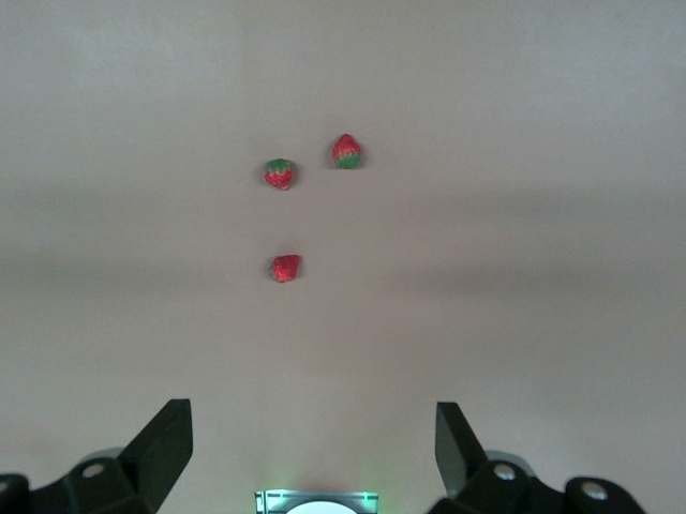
Prompt: From the camera, how far is the spot at pixel (542, 298)?
A) 820 mm B) 1244 mm C) 541 mm
Response: C)

Prompt: quick q: the spot at pixel (10, 369) under 200 mm from the cam?
A) No B) Yes
Response: A)

Prompt: how far away is the spot at pixel (470, 221) from the spot at pixel (321, 391)
A) 446 mm B) 901 mm C) 313 mm D) 634 mm
Response: C)

Prompt: I'd like to know the distance between the spot at pixel (542, 298) and the spot at pixel (466, 123).
A) 250 mm B) 137 mm C) 454 mm
Response: A)

Prompt: What's the as-the-crow-flies distance from the spot at pixel (34, 433) to the spot at pixel (10, 369)?
A) 182 mm B) 70 mm C) 113 mm D) 43 mm
Response: C)

Prompt: Who's closer to the camera, the spot at pixel (470, 221) or the spot at pixel (321, 391)?
A) the spot at pixel (470, 221) B) the spot at pixel (321, 391)
Response: A)

Prompt: Taking 730 mm as the threshold, is the spot at pixel (466, 123) beyond it from the camera?
A) Yes B) No
Response: B)

Prompt: How far away from the viewer does the spot at pixel (34, 433) sit?
A) 1323 mm B) 6067 mm C) 618 mm D) 2833 mm
Response: C)

